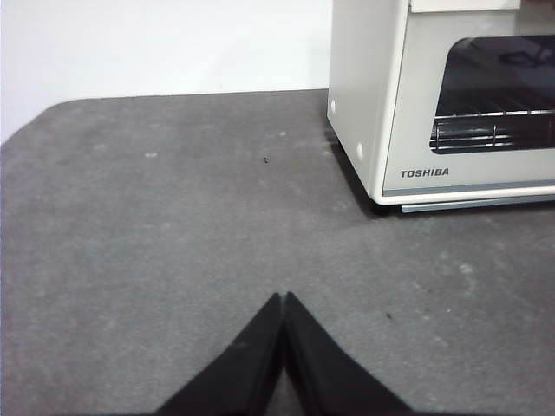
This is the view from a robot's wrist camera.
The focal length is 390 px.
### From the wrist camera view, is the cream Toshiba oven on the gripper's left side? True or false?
false

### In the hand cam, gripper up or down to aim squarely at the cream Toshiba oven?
up

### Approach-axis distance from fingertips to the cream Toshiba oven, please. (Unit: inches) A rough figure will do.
~8 inches

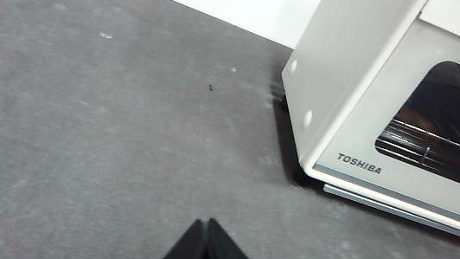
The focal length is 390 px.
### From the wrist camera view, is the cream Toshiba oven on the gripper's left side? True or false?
false

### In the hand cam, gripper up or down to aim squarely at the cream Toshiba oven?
up

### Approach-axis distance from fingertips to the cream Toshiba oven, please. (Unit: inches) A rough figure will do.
~7 inches

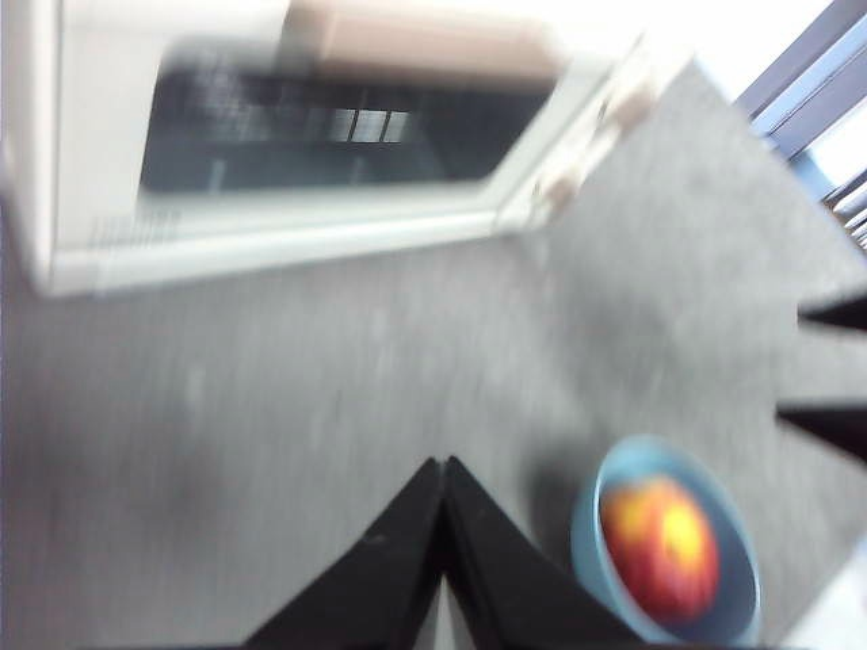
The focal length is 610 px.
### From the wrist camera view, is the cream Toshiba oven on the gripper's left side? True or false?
true

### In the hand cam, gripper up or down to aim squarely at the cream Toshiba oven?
up

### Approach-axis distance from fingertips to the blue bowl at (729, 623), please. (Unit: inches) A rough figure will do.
~7 inches

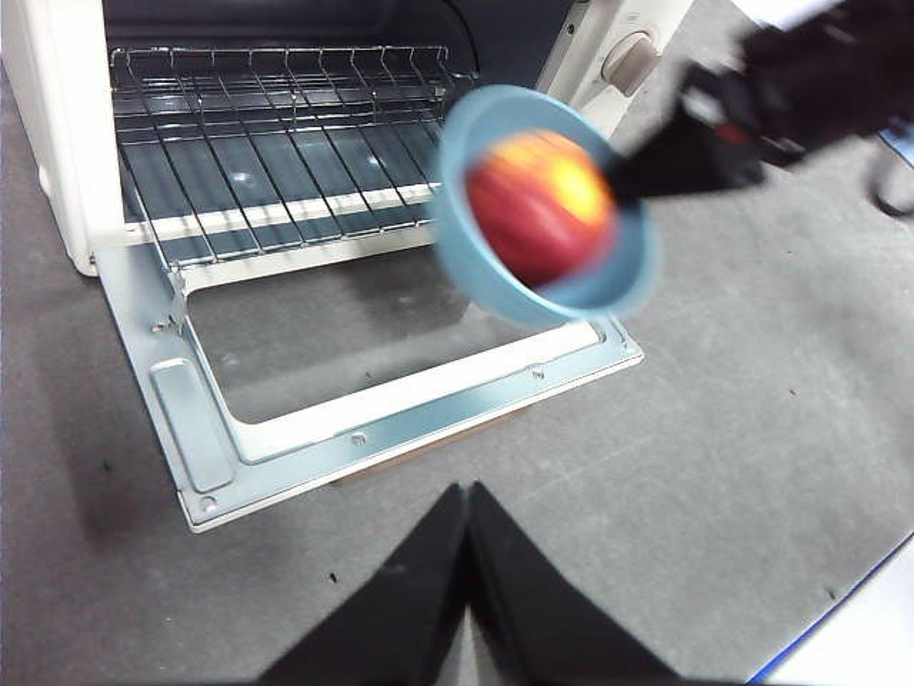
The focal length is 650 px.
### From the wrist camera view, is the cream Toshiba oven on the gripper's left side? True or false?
true

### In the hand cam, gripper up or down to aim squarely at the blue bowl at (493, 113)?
up

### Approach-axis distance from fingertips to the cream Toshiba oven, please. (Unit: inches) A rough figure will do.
~14 inches

